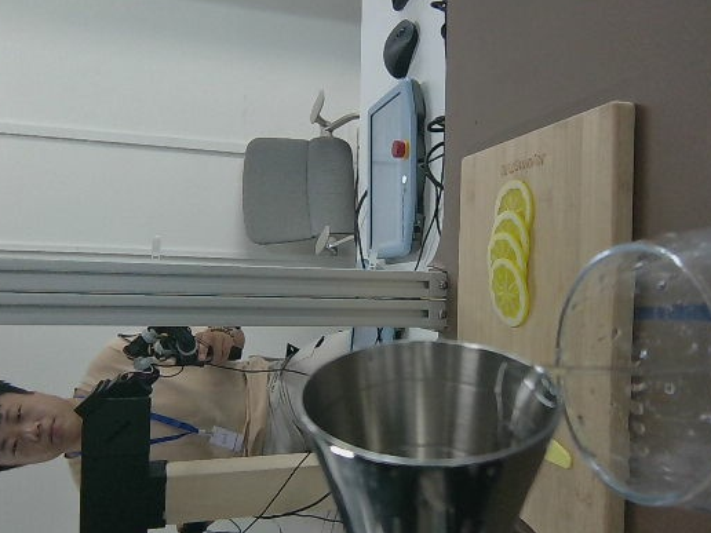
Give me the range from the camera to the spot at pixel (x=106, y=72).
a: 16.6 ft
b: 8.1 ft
b
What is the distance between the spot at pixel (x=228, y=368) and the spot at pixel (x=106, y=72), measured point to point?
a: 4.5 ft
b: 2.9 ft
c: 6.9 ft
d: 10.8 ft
a
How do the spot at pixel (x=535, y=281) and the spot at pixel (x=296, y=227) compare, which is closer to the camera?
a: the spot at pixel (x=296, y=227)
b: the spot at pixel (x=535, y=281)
b
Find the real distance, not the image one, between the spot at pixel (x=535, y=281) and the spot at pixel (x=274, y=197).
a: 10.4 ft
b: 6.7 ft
b
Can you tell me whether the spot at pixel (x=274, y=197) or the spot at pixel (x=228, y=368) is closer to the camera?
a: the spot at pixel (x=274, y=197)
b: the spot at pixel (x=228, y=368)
b
